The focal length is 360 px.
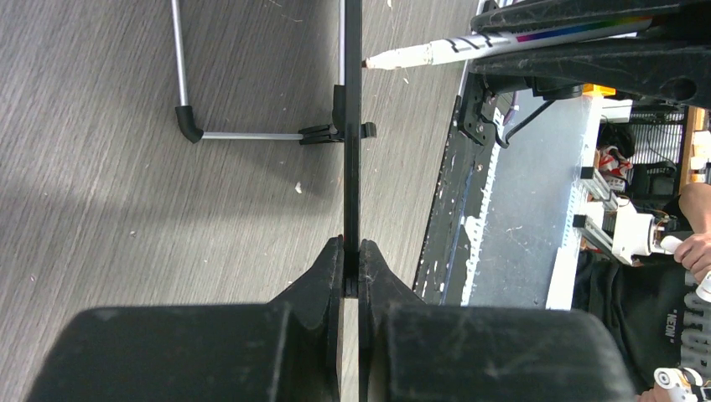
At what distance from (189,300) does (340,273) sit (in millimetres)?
199

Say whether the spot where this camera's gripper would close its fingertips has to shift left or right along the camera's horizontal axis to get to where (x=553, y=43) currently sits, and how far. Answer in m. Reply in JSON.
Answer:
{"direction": "right", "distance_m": 0.084}

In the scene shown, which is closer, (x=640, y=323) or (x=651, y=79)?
(x=651, y=79)

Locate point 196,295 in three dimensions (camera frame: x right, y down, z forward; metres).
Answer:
(-0.116, 0.067, 0.263)

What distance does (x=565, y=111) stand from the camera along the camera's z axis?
73.8cm

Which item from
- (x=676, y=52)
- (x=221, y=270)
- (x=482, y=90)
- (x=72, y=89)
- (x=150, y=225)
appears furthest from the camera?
(x=482, y=90)

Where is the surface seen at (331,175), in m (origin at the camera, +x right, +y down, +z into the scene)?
(-0.022, -0.026, 0.341)

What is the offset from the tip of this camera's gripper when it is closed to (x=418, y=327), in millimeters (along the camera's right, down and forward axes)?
(8, -7, -117)

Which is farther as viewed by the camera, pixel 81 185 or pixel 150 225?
pixel 150 225

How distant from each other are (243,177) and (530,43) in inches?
8.36

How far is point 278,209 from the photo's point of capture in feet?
1.00

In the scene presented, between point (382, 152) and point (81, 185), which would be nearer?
point (81, 185)

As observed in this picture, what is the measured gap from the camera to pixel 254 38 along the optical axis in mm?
281

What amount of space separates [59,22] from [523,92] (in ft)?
1.99

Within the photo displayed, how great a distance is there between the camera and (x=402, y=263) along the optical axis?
0.42 meters

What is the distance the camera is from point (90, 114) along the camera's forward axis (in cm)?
21.5

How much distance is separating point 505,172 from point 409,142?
0.24m

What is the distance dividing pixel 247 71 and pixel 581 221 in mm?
793

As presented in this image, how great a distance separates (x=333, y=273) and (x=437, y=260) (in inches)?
14.97

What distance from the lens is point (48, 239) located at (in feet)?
0.67

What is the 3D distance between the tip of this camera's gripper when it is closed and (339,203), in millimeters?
201

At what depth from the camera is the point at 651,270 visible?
112.7cm

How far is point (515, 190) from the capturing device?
0.60m

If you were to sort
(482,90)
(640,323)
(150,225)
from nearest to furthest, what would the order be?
1. (150,225)
2. (482,90)
3. (640,323)

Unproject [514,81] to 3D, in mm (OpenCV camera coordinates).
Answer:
(208, -159, 471)

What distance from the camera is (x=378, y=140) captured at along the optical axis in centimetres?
38.0

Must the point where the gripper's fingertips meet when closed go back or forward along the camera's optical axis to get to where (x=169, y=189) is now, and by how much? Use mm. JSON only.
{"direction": "forward", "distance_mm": 97}
